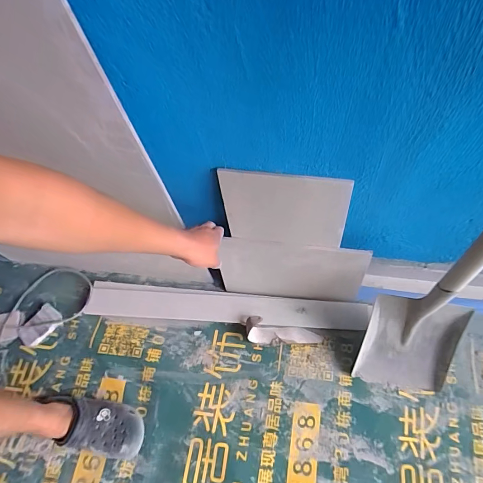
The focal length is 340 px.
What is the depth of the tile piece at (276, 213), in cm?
67.1
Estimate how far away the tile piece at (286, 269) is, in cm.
84.1
